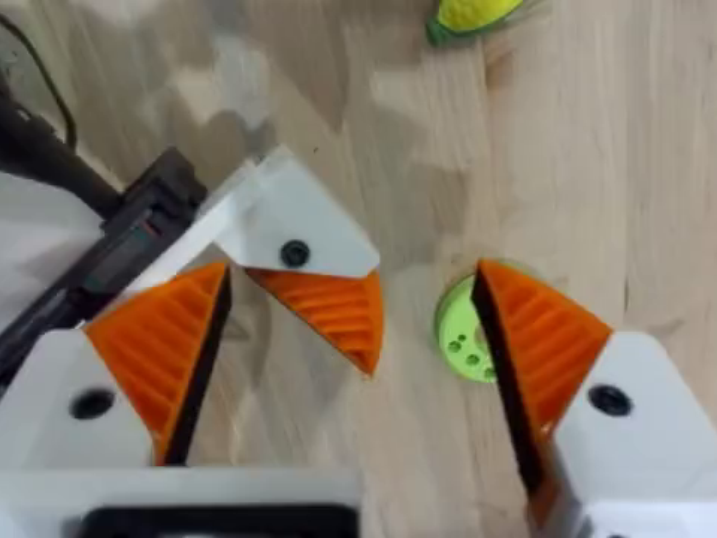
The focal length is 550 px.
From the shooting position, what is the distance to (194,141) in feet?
1.138

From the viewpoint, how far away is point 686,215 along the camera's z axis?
16.09 inches

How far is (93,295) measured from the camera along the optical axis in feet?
0.575

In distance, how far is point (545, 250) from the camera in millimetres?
407

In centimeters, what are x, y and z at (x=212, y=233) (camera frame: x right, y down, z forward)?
(-4.8, -1.2, 17.8)

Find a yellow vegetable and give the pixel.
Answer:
[474,15]

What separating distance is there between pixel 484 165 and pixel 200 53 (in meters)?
0.198

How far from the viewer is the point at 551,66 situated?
355 millimetres

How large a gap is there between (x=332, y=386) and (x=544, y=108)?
0.255 m

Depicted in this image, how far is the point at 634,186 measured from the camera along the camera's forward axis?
1.295ft

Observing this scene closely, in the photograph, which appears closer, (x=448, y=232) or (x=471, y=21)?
(x=471, y=21)

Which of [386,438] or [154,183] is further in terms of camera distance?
[386,438]

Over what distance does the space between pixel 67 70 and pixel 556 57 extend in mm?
304

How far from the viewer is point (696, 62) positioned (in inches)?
14.37

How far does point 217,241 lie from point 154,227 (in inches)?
0.87

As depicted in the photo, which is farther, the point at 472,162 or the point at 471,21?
the point at 472,162

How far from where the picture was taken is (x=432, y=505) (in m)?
0.495

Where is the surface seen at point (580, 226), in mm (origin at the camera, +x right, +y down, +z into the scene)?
(160, -31, 402)
